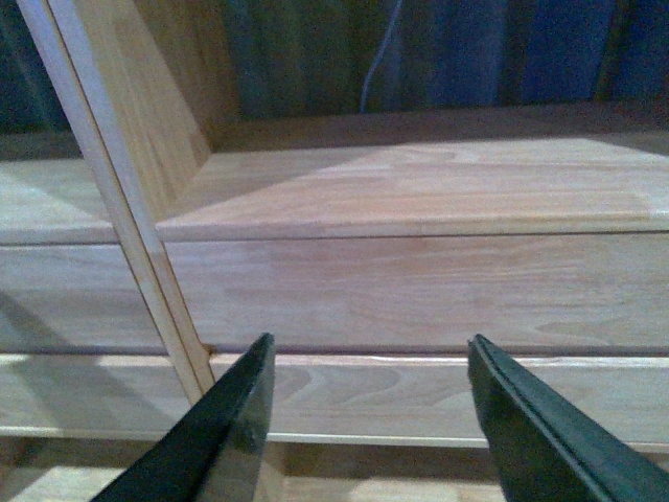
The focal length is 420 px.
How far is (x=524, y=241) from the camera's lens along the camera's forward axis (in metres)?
0.345

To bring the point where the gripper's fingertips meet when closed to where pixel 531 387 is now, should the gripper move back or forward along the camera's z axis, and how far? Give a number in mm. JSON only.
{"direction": "back", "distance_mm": 23}

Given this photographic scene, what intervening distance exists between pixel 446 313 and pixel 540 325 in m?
0.092

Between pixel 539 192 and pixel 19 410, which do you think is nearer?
pixel 539 192

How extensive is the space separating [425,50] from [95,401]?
67.5 centimetres

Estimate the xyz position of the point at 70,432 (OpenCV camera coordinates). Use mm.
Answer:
(-362, 242, 564)

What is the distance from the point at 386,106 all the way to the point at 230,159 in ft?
1.040

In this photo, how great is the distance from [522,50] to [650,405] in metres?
0.506

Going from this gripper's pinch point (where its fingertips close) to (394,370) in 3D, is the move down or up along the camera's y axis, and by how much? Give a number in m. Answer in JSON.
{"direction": "down", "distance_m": 0.101}

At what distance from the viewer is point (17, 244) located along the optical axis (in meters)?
0.391

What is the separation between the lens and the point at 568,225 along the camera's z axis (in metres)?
0.335

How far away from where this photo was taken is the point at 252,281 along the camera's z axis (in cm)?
38.9

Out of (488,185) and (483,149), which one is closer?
(488,185)

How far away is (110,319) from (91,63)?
10.21 inches

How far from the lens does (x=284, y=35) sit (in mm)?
639

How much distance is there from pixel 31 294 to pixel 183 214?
0.641 feet

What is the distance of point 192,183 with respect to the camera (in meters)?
0.437

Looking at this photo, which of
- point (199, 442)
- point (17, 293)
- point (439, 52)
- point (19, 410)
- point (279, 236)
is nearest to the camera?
point (199, 442)

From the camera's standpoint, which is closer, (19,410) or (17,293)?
(17,293)

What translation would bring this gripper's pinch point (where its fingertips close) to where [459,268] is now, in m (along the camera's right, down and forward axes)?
(0.101, -0.012, 0.264)

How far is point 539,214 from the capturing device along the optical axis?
0.335 metres

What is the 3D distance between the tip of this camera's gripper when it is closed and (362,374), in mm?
369

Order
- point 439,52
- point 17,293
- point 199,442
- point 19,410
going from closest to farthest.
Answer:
point 199,442 → point 17,293 → point 19,410 → point 439,52

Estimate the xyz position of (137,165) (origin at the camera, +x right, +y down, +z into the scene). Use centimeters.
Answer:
(-16.0, -7.3, 33.6)

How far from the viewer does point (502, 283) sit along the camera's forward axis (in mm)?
371

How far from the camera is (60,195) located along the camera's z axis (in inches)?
17.02

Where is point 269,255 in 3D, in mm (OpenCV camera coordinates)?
(-58, 0, 371)
